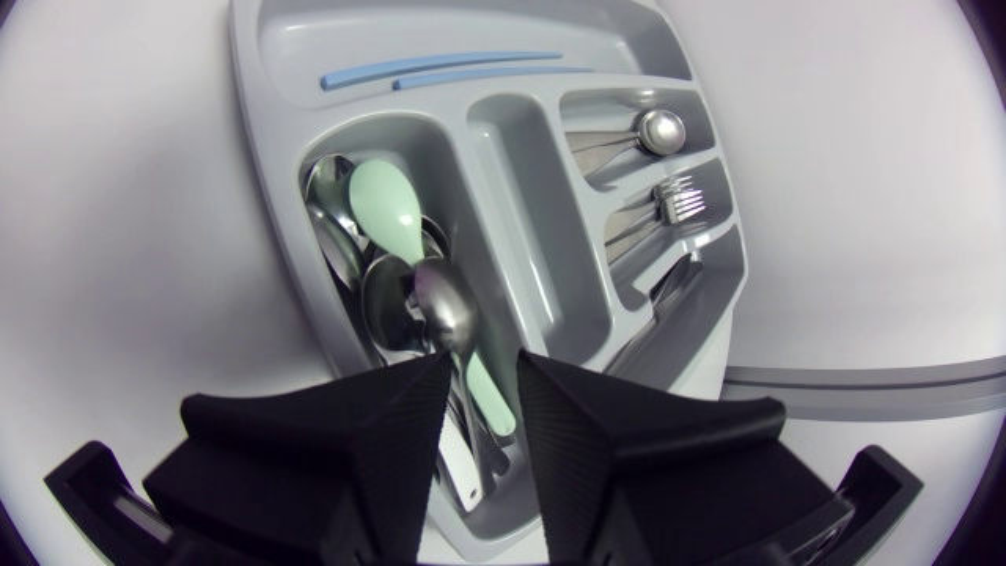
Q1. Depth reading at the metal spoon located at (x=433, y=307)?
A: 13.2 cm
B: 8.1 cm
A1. A

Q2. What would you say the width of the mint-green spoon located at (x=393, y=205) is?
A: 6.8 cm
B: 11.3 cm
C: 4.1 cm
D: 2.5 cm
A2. D

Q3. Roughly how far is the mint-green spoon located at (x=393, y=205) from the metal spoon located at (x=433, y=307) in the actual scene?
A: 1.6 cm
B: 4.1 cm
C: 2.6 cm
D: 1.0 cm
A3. B

